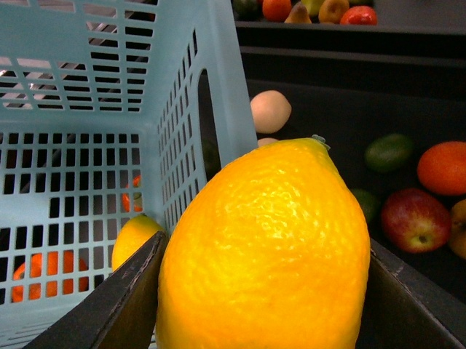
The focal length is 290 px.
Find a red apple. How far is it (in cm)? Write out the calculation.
Pixel: (416, 221)
Edges: (393, 243), (436, 200)
Apparent span = sqrt((436 - 393)^2 + (243 - 200)^2) = 61 px
Actual span ≈ 7.5 cm
Depth = focal length * actual span / apparent span = 290 * 7.5 / 61 = 35.7 cm
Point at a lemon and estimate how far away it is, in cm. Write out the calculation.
Pixel: (141, 227)
Edges: (112, 252), (153, 220)
Apparent span = sqrt((153 - 112)^2 + (252 - 220)^2) = 52 px
Actual span ≈ 4.9 cm
Depth = focal length * actual span / apparent span = 290 * 4.9 / 52 = 27.3 cm
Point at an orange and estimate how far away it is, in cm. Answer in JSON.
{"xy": [264, 268], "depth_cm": 6.8}
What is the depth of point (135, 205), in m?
0.316
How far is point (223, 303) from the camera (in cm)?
6.6
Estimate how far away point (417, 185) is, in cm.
43.7
